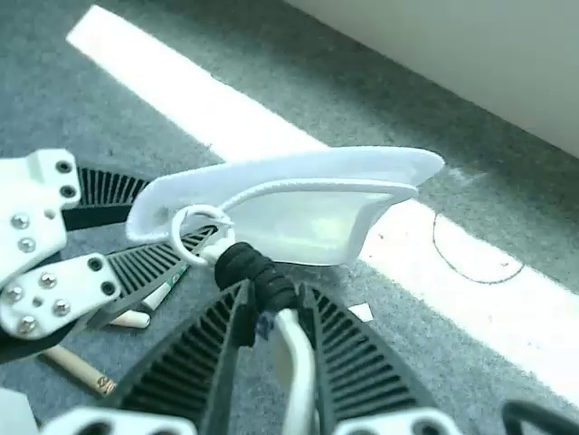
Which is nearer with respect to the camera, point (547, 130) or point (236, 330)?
point (236, 330)

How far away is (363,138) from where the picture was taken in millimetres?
452

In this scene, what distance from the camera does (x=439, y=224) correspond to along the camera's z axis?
40.6 cm

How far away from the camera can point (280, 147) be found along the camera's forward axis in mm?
433

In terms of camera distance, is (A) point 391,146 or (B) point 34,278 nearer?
(B) point 34,278

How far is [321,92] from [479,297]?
281mm

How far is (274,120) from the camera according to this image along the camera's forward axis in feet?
1.48

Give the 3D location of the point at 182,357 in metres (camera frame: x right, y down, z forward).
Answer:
(-0.027, 0.032, 0.093)

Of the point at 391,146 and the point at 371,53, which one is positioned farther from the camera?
the point at 371,53

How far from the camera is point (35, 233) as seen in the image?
143mm

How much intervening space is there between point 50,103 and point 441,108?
0.44 m

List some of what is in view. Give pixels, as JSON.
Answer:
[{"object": "black cord", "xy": [245, 265]}]

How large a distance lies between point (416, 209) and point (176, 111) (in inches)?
10.83

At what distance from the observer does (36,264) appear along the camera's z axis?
143 millimetres

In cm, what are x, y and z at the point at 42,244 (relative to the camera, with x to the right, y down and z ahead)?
(-9.0, 0.9, 14.2)

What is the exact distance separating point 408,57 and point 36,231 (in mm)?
482

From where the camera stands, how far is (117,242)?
36.6 centimetres

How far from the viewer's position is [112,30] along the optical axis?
19.60 inches
